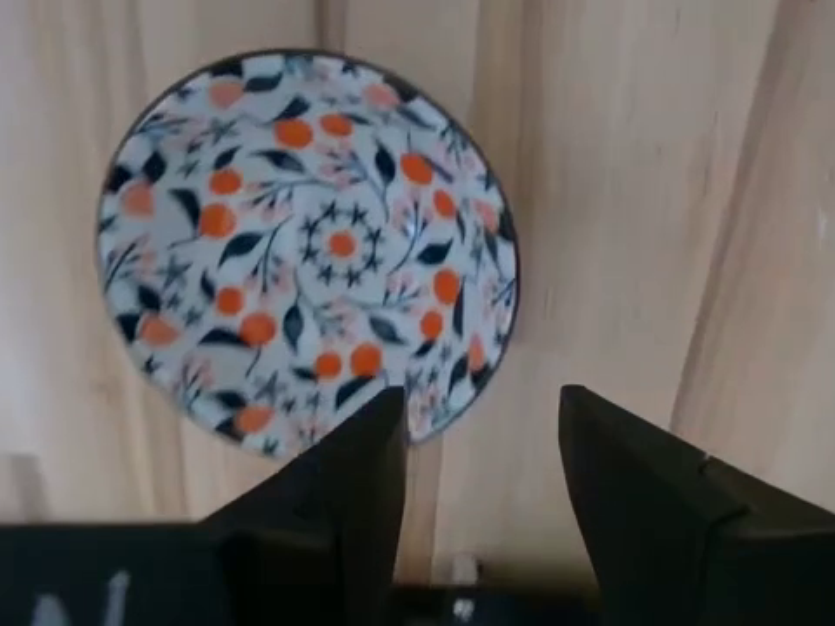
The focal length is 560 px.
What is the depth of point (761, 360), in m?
0.22
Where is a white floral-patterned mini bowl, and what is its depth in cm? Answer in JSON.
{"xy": [310, 268], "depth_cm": 20.7}
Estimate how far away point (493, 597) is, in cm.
24.6
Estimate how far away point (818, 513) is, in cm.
6.2
